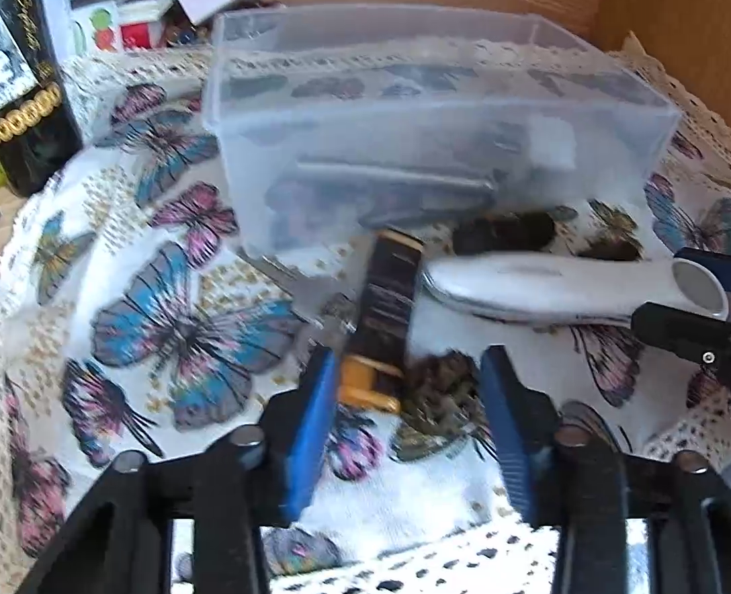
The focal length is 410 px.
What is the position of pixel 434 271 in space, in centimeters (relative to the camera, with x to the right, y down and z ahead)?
(2.8, -1.0, 16.7)

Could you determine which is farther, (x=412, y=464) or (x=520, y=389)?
(x=412, y=464)

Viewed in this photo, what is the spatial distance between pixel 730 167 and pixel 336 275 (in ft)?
1.341

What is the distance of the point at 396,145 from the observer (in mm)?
153

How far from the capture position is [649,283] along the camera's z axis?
147 mm

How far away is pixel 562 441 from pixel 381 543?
73mm

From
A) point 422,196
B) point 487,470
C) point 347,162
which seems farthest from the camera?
point 422,196

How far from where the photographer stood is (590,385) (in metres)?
0.150

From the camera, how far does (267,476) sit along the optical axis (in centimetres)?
7.5

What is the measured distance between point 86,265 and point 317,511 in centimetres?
15.4

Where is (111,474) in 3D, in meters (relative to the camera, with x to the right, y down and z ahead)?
(-0.053, 0.038, 0.068)

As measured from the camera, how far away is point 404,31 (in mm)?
259

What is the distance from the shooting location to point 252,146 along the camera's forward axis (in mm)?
135

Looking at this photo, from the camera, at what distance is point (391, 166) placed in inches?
6.40

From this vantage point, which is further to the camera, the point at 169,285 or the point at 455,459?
the point at 169,285

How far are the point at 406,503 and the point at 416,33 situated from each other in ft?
0.980

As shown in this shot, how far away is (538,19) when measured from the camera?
0.256 meters

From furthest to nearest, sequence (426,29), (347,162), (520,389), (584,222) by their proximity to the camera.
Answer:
(426,29), (584,222), (347,162), (520,389)

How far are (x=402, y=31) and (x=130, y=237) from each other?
0.765ft

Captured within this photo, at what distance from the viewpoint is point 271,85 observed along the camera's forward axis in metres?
0.286

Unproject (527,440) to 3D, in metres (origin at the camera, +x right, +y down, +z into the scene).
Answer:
(0.032, 0.030, 0.076)

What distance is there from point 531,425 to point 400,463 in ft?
0.209
